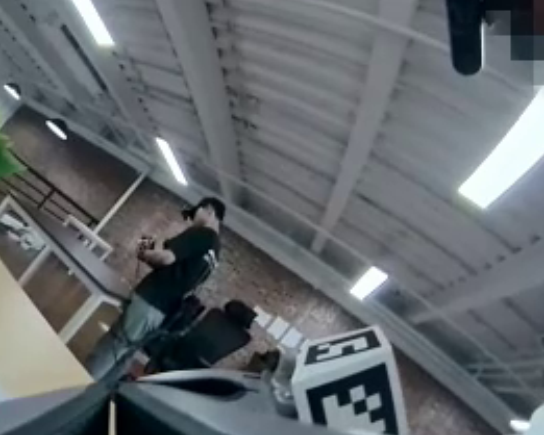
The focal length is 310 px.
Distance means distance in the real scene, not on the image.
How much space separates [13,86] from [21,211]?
4.118 metres

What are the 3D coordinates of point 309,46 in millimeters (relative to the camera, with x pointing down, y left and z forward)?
(-1285, -362, 2439)

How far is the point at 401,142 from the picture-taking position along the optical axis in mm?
2795

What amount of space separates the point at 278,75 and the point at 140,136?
254.4 centimetres

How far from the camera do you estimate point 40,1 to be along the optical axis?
10.171ft

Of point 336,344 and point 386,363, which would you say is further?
point 336,344

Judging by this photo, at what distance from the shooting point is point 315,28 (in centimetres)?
226.7

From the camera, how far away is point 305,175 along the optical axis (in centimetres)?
398.3

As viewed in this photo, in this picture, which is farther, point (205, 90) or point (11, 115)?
point (11, 115)

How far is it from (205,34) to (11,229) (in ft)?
11.608

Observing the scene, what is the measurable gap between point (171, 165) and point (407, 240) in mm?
3131

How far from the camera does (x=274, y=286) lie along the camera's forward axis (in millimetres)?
4815

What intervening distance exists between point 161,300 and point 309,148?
240.6 cm

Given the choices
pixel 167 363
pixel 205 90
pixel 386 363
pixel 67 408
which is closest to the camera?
pixel 67 408

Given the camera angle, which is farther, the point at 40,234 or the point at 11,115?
the point at 11,115

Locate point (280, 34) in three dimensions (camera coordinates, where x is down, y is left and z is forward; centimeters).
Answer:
(-142.6, -15.8, 245.1)

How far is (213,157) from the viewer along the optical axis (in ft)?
13.113

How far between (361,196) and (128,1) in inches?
125.95

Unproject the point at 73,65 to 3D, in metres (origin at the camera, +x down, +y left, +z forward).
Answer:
(-2.445, 2.768, 3.890)

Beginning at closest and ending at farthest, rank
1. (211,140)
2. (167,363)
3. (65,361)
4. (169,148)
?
1. (65,361)
2. (167,363)
3. (211,140)
4. (169,148)

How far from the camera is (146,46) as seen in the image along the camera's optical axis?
128.43 inches

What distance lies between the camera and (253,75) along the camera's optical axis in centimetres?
298.3

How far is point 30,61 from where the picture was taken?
3.773 meters
